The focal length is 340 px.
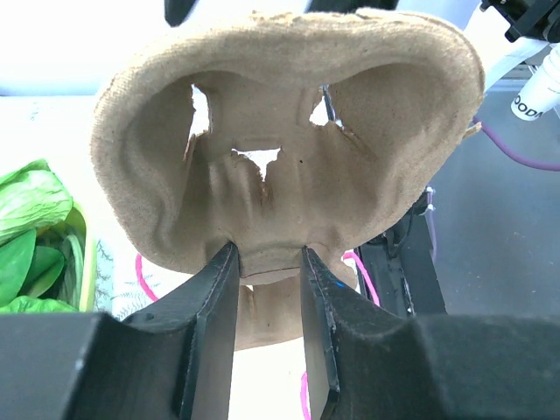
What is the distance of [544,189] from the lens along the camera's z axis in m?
0.65

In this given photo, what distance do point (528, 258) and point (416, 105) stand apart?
24.99 inches

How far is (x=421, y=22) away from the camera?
7.5 cm

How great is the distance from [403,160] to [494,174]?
2.206ft

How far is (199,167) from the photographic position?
14.2 centimetres

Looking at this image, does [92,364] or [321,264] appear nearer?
[92,364]

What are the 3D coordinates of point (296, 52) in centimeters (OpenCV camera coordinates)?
(0.5, -3.5, 7.4)

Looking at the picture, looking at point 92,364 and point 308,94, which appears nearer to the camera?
point 92,364

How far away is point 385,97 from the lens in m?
0.11

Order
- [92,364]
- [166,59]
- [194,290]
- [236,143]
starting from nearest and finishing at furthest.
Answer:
[92,364]
[166,59]
[194,290]
[236,143]

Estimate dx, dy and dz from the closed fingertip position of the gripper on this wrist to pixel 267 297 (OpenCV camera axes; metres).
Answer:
(-0.001, 0.023, 0.019)

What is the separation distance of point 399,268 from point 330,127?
47.6 centimetres

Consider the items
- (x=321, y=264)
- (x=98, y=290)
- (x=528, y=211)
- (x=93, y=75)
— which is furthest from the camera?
(x=93, y=75)

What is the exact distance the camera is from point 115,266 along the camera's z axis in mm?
533

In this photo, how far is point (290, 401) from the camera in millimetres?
464

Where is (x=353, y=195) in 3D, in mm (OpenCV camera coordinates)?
(33, -7, 139)

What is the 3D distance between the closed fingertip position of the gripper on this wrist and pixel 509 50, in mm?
350

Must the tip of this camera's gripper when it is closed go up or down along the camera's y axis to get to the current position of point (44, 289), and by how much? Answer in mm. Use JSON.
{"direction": "down", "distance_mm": 80}

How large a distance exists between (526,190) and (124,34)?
803mm

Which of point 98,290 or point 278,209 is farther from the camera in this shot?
point 98,290

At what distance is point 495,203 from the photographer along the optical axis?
0.63 metres

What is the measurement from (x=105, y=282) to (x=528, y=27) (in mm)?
600

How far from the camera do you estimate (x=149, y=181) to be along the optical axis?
0.326 feet

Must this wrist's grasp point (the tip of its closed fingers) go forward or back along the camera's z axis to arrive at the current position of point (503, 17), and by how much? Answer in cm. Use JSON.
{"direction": "forward", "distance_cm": 18.2}

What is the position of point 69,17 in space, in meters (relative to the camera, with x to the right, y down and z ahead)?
(-0.348, -0.333, 0.579)

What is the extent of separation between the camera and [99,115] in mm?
76

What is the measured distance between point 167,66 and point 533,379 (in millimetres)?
76
